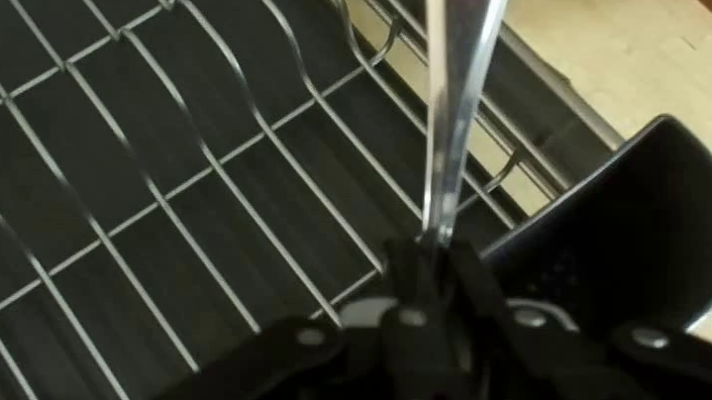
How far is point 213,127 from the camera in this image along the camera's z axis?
0.341 metres

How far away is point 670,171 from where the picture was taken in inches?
9.79

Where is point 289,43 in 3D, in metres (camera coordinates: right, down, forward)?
(-0.031, -0.073, 0.338)

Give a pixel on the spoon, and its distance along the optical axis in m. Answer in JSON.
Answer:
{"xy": [472, 1], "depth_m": 0.139}

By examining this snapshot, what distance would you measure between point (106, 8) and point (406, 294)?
0.281 meters

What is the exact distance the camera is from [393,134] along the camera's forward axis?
35.1 centimetres

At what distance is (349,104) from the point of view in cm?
35.4

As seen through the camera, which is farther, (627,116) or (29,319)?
(627,116)

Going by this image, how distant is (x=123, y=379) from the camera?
29.4 centimetres

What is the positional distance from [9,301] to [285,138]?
0.470ft

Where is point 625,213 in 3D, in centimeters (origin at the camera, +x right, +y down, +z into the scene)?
(9.7, 0.5, 27.2)

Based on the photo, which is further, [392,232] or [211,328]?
[392,232]

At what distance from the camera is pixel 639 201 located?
26.4 cm

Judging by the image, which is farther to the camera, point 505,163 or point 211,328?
point 505,163

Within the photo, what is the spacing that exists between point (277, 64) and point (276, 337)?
0.841 feet

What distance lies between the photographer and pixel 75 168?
32.6 cm

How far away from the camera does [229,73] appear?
0.352 metres

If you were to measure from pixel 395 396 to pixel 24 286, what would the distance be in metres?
0.255
